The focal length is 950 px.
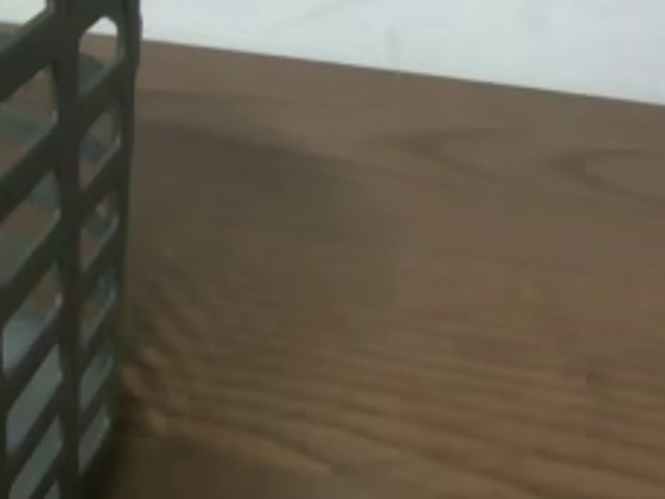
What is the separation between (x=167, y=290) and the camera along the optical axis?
1.316 ft

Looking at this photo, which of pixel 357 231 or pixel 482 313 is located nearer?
pixel 482 313

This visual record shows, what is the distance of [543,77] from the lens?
0.60 m

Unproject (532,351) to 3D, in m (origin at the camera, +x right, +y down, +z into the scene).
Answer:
(0.082, 0.041, 0.382)

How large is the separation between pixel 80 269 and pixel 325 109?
34.7 cm

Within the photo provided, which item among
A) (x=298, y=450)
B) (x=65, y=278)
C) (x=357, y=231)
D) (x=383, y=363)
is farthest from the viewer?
(x=357, y=231)

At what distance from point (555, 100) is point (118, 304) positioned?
399 mm

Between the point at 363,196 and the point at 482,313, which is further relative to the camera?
the point at 363,196

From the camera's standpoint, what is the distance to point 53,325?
212 millimetres

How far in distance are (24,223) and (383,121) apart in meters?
0.37

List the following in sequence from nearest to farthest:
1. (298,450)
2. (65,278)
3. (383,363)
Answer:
(65,278), (298,450), (383,363)

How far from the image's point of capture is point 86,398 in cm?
25.2

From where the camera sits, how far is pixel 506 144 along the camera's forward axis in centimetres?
53.2

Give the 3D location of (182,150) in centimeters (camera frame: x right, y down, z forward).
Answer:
(-7.7, -5.2, 50.0)

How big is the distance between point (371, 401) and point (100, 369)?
0.12 meters

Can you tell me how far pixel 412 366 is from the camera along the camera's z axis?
1.217 feet

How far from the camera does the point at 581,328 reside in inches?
15.62

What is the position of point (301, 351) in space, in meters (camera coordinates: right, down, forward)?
(-0.011, 0.039, 0.374)

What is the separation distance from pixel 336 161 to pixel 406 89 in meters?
0.11

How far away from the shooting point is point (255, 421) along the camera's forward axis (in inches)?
13.41

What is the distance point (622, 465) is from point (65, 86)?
0.24 metres

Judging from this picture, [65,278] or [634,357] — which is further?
[634,357]

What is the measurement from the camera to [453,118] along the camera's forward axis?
55.7 centimetres
